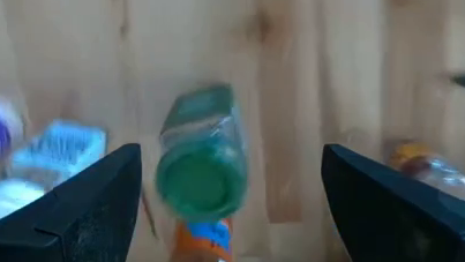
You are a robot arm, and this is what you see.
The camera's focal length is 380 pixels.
If every pixel's x is replaced by image width minus x, does the white lid at (10,193) then sit to the right or left of the green-lidded spice jar at (203,166)?

right

Coming at the white lid at (10,193) from the side opposite the green-lidded spice jar at (203,166): is that the left or right in the camera image?

left

